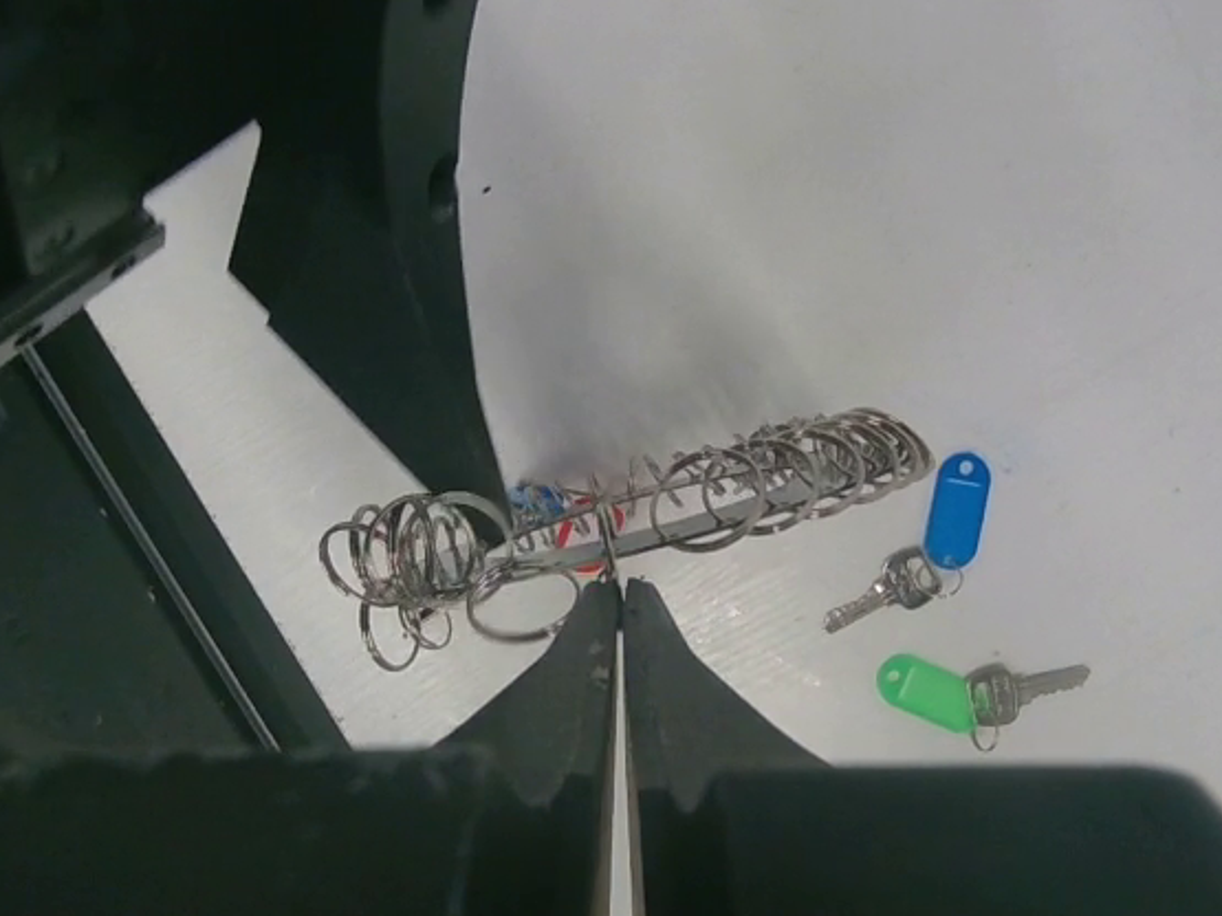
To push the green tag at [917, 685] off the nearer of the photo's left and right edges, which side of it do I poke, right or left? Left.
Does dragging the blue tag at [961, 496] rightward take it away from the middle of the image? Yes.
